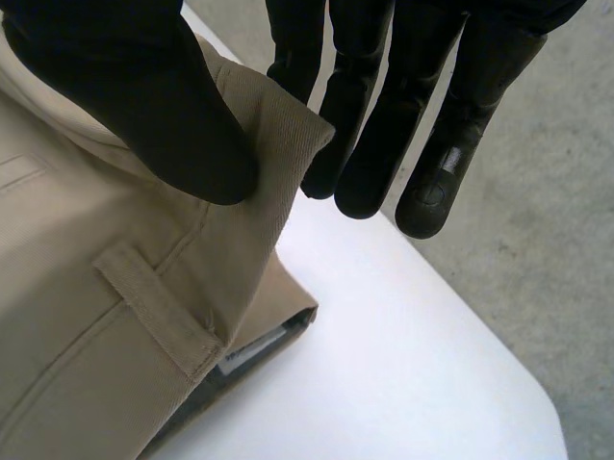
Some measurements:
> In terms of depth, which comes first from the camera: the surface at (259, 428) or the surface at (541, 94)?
the surface at (259, 428)
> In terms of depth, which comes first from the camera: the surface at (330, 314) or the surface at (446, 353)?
the surface at (330, 314)
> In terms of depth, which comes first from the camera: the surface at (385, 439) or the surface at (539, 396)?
the surface at (385, 439)
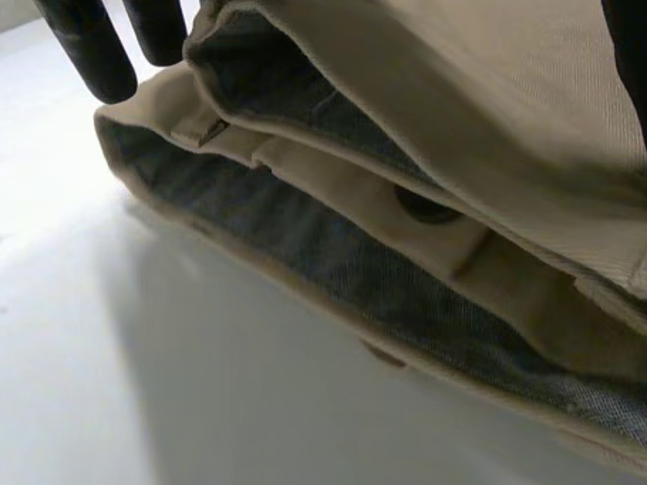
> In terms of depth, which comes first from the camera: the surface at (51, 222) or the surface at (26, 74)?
the surface at (51, 222)
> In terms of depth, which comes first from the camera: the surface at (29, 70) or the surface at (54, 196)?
the surface at (54, 196)
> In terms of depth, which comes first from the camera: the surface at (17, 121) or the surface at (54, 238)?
the surface at (54, 238)
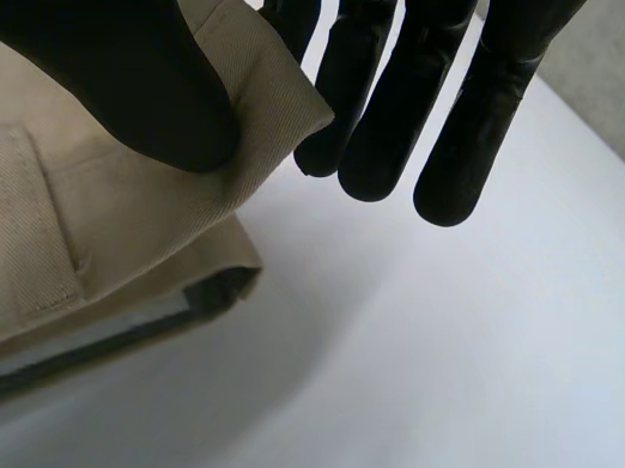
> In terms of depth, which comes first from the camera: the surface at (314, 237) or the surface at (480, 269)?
the surface at (314, 237)
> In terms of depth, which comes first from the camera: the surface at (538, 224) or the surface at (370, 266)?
the surface at (370, 266)
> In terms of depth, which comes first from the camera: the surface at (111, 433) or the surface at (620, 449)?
the surface at (111, 433)
